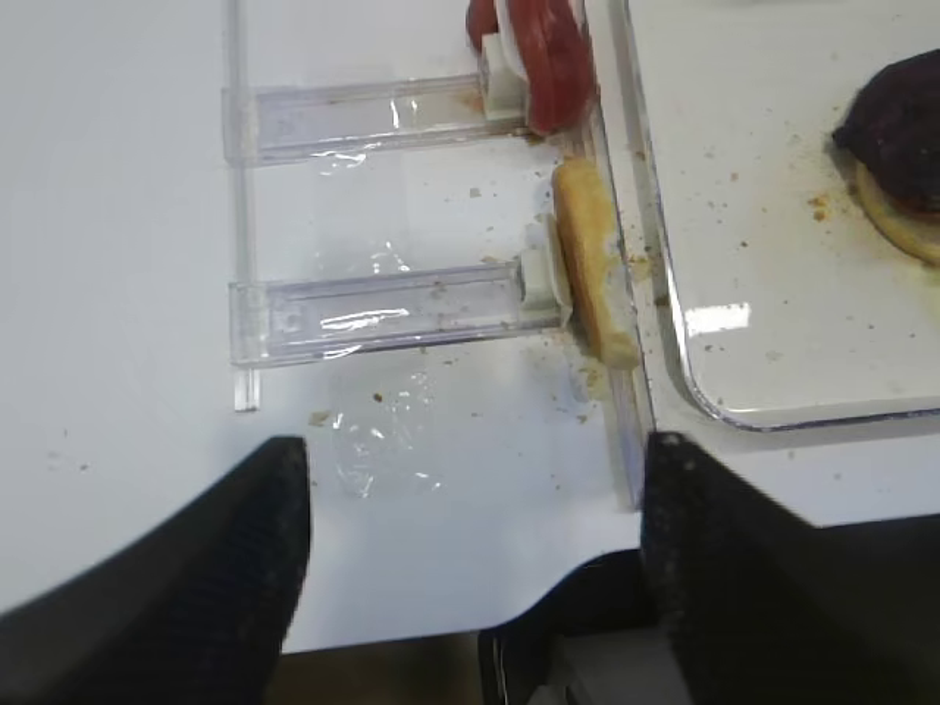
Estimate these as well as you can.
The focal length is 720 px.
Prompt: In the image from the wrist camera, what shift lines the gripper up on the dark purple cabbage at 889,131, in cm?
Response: Needs 18.6 centimeters right and 3.0 centimeters up to point at the dark purple cabbage at 889,131.

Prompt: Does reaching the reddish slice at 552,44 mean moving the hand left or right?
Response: My answer: right.

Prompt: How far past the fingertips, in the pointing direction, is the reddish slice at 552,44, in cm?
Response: 23.2 centimeters or so.

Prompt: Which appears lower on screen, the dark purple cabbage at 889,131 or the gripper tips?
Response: In the frame, the gripper tips appear lower than the dark purple cabbage at 889,131.

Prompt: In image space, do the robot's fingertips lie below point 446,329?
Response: Yes.

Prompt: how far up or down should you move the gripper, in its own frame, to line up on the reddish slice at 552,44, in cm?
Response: Just 6.6 centimeters up.

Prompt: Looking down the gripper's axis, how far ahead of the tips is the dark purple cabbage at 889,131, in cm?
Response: Something like 22.5 centimeters.

